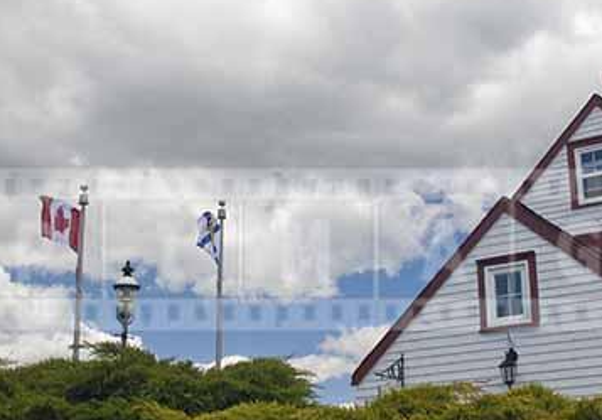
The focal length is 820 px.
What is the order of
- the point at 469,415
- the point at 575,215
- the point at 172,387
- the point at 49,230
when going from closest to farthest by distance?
1. the point at 469,415
2. the point at 172,387
3. the point at 575,215
4. the point at 49,230

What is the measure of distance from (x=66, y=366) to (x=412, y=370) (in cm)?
581

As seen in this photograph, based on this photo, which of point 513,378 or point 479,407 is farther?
point 513,378

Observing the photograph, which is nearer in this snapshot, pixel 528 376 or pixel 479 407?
pixel 479 407

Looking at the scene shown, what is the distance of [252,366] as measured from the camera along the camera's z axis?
1356cm

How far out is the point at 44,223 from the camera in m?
22.3

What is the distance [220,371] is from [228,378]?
0.38 m

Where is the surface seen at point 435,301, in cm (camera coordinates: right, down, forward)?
(240, 162, 1432)

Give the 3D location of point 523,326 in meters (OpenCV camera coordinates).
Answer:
(3.71, 1.94, 13.24)

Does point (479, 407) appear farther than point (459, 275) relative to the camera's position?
No

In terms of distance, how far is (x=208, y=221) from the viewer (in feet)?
75.9

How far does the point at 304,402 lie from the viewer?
13216 mm

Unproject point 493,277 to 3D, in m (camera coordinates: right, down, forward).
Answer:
(3.33, 1.17, 13.88)

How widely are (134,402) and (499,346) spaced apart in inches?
234

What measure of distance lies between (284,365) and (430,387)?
6323 millimetres

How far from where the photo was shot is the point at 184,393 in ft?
40.8

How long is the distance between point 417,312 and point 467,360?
1299 mm

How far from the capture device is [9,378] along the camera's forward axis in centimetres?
1300

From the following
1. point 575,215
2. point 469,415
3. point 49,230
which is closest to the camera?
point 469,415

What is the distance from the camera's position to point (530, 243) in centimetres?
1356

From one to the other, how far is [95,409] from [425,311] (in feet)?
18.9

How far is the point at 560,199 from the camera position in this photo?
676 inches

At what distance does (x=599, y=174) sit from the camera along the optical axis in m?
16.9
